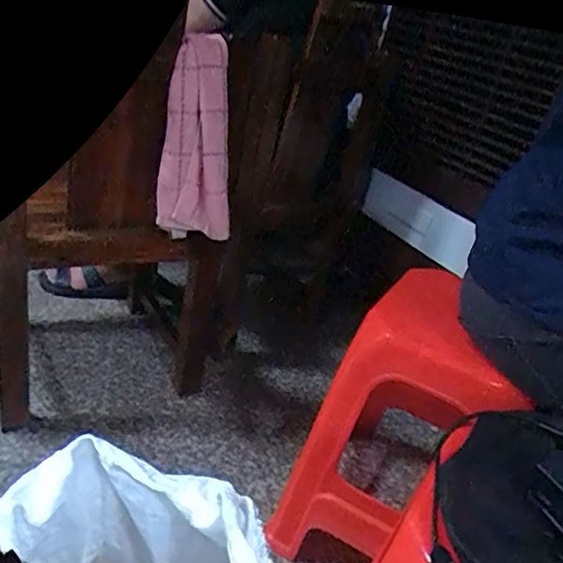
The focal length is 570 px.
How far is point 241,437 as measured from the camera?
1192 millimetres

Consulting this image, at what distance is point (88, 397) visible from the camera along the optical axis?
3.961ft

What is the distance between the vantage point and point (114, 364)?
1.312m

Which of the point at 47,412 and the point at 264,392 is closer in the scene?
the point at 47,412

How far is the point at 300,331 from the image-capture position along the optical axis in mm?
1535

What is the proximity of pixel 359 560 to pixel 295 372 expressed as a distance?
0.528m

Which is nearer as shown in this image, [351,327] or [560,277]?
[560,277]

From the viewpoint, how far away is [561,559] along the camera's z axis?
476mm

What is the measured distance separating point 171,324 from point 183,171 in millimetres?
524

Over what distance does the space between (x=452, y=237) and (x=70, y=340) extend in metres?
0.911

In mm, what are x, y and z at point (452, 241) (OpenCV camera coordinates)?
(381, -90, 1281)

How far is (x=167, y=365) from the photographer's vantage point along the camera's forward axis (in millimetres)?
1331

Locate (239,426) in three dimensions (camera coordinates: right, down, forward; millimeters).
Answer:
(-89, 310, 1222)

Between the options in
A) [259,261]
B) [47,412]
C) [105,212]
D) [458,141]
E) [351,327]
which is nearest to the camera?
[105,212]

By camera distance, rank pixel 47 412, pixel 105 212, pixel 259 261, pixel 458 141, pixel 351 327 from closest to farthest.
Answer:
pixel 105 212, pixel 47 412, pixel 458 141, pixel 351 327, pixel 259 261

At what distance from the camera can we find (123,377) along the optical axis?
1.283m

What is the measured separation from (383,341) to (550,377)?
22.5cm

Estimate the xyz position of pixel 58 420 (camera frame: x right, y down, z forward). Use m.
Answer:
(-0.439, 0.274, 1.129)

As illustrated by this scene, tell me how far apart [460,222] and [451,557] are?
2.885 feet

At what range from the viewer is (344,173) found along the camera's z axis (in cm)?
156.0

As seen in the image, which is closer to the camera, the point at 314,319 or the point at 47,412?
the point at 47,412

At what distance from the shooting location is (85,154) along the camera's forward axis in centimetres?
96.2

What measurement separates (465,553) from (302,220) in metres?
1.184
